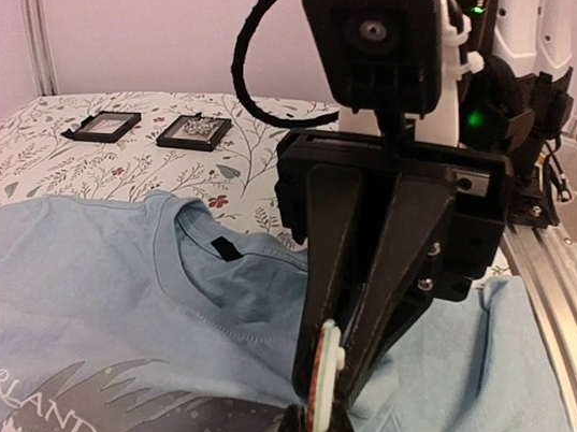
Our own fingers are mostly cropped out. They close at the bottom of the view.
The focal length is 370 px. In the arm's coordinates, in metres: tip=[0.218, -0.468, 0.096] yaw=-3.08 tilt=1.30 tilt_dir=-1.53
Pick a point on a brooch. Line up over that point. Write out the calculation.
Brooch: at (323, 393)
Where the gripper would land: (314, 418)
Error right in the picture ≈ 0.001 m
Error up in the picture ≈ 0.000 m
Picture right, in the arm's axes = (cos(yaw), sin(yaw)) = (cos(-3.08), sin(-3.08)) = (-0.998, -0.062)
Picture up, in the arm's axes = (-sin(yaw), cos(yaw)) = (0.062, -0.998)
Move = error right × picture right + error up × picture up = 0.001 × (-0.998, -0.062) + 0.000 × (0.062, -0.998) = (-0.001, 0.000) m
Goal = tip + move = (0.218, -0.468) + (-0.001, 0.000) = (0.217, -0.468) m
Length of the move = √((-0.001)² + 0.000²) = 0.001 m
Lined up before moving (within 0.02 m)? 0.001 < 0.02, so yes
